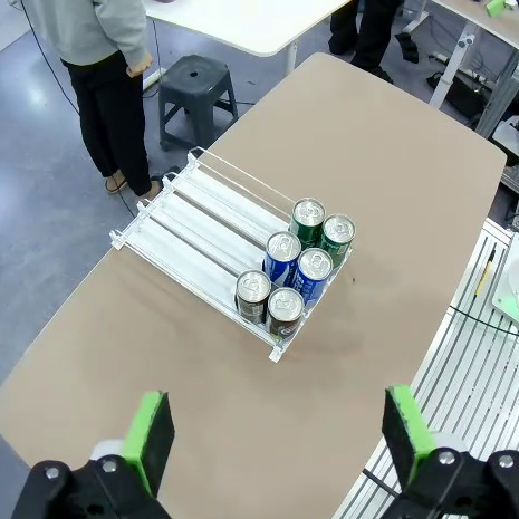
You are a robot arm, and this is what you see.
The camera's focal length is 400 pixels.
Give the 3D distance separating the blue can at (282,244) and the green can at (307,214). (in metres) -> 0.066
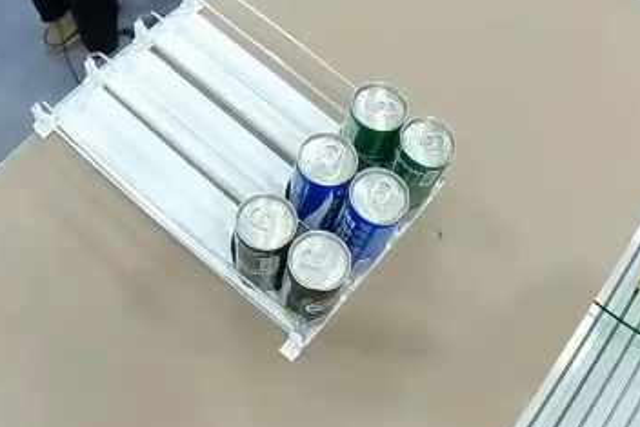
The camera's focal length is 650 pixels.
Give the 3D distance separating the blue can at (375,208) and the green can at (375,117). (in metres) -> 0.088
